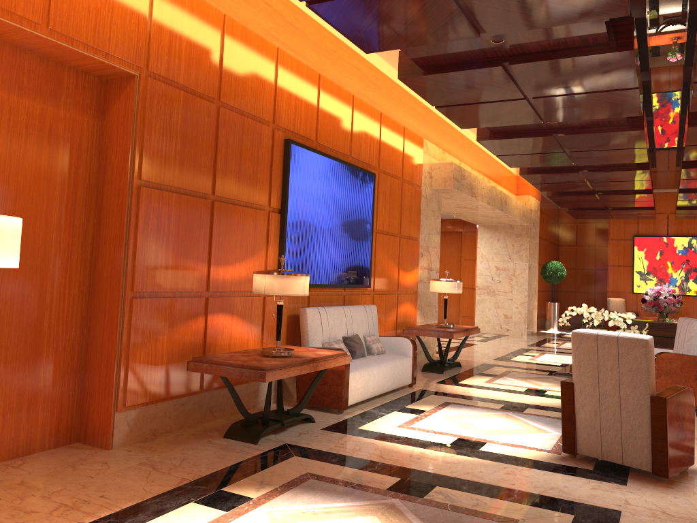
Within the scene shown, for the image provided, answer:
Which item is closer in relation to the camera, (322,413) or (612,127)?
(322,413)

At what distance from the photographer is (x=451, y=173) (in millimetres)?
9636

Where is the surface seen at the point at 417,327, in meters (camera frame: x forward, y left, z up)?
(8.36, -0.96, -1.25)

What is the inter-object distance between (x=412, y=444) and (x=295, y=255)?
2.23 meters

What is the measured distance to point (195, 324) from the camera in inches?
190

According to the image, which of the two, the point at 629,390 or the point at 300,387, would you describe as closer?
the point at 629,390

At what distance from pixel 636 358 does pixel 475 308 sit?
38.0ft

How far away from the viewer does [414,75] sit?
6021mm

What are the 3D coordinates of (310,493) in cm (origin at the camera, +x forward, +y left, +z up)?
(351, 22, -149)

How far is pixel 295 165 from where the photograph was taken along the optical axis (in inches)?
237

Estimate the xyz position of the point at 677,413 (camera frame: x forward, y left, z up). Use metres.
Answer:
(4.06, -2.21, -1.19)

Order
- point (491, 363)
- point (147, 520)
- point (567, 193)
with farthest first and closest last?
point (567, 193) > point (491, 363) > point (147, 520)

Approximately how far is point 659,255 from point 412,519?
56.0 feet

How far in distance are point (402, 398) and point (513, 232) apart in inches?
382

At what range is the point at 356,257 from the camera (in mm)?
7211

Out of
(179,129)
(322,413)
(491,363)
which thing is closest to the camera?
(179,129)

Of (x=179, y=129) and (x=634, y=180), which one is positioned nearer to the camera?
(x=179, y=129)

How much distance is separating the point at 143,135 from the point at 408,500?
302 centimetres

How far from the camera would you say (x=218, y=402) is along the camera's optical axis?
5156 millimetres

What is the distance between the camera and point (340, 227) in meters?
6.85

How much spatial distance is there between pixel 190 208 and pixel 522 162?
6.77 m

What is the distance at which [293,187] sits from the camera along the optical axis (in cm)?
597

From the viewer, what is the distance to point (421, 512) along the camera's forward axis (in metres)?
3.29
